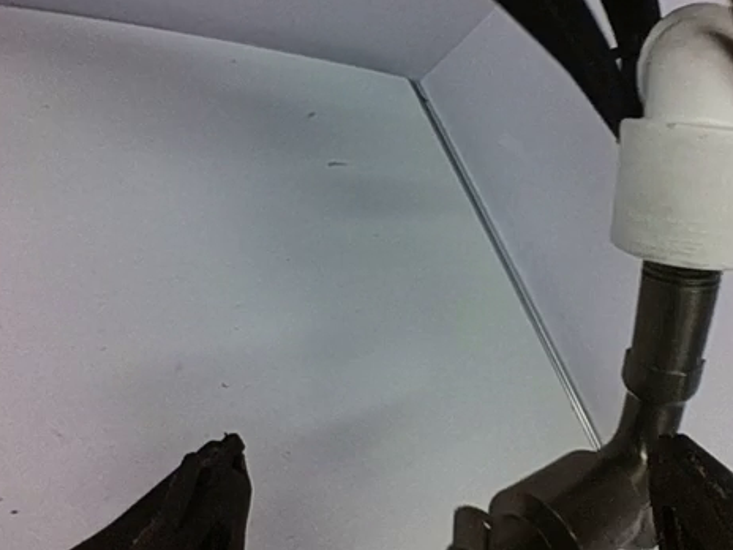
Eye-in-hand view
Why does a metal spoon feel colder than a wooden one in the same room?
Metal conducts heat away from your hand faster than wood does.

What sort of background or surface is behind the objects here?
Plain pale panels with small dark marks

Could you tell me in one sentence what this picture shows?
A dark metal pipe-like fitting with a white elbow-shaped piece on its end stands out at the right against plain pale panels, with dark gripper fingers at the edges.

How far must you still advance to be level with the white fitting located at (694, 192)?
Roughly 2.8 cm

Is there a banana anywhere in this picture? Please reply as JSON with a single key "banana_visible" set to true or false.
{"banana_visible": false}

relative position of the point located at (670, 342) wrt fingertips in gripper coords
4.7 cm to the right, 1.0 cm up, 2.4 cm forward

